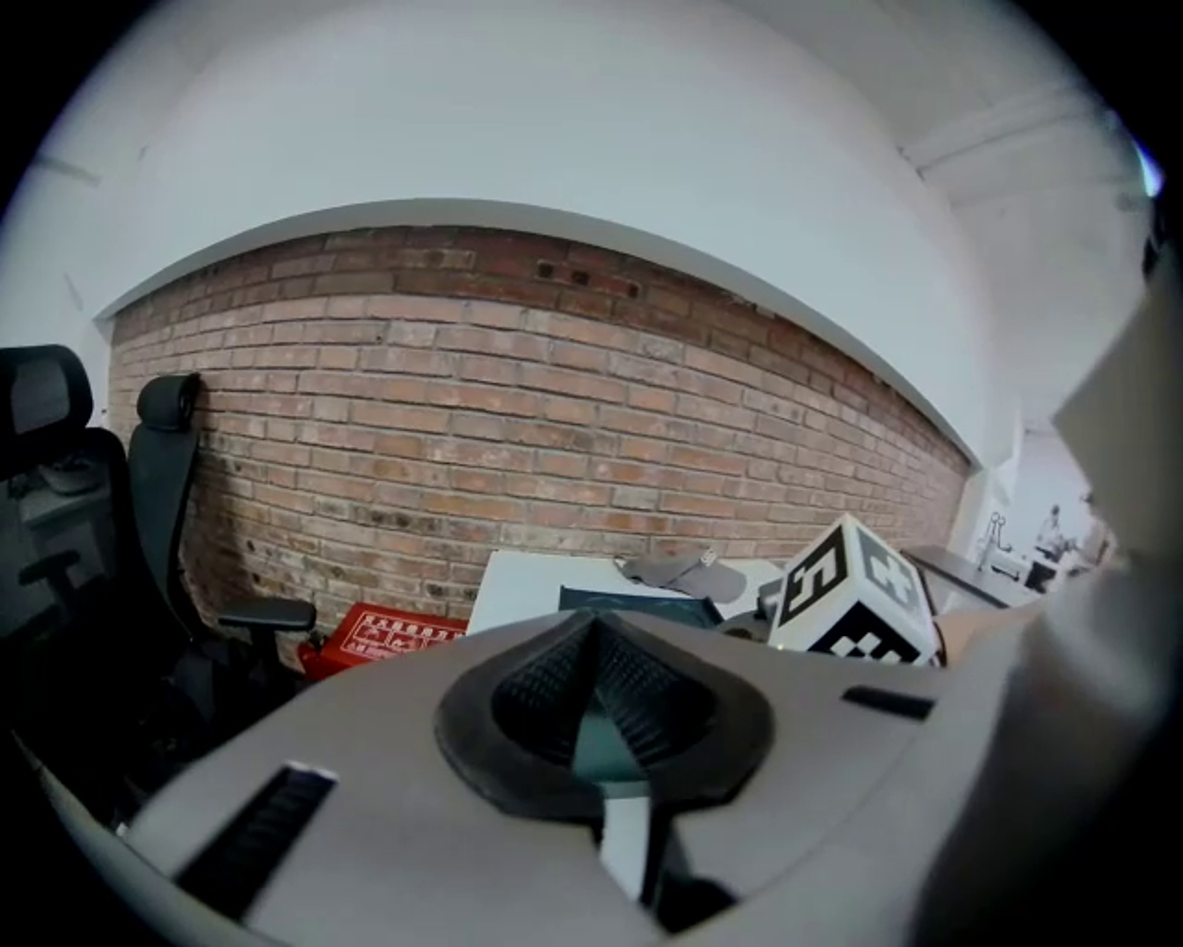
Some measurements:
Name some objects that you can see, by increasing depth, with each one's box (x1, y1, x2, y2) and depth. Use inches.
1. red box: [299, 603, 468, 681], 19.8 in
2. gray cloth: [617, 549, 747, 603], 21.6 in

